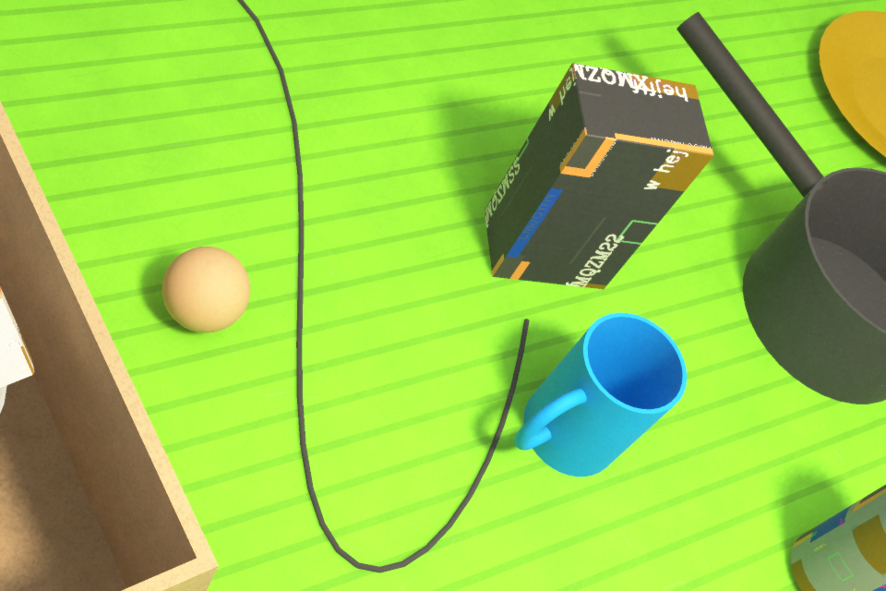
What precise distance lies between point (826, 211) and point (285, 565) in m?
0.555

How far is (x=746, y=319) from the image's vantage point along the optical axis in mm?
914

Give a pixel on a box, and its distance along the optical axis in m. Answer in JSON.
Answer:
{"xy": [595, 176], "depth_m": 0.755}

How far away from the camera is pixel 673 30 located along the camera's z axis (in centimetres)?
108.3

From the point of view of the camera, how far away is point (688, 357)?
0.874 meters

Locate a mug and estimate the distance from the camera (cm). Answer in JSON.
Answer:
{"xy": [589, 409], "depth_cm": 71.9}

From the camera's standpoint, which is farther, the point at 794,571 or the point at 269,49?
the point at 269,49

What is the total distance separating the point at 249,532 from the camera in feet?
2.261

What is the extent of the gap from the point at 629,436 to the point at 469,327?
0.153 meters

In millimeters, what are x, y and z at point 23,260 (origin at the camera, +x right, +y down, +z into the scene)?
(-233, -19, 623)

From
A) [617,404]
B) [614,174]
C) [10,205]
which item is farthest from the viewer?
[614,174]

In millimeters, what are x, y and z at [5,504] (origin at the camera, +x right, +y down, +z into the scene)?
(-253, 121, 649)

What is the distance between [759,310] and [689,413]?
0.386 ft

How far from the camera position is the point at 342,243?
2.710ft

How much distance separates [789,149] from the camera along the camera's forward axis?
2.917 feet

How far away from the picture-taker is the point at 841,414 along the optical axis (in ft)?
2.933

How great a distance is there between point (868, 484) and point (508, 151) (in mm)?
386

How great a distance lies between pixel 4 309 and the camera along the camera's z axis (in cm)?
52.6

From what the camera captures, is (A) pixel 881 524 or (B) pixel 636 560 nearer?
(A) pixel 881 524
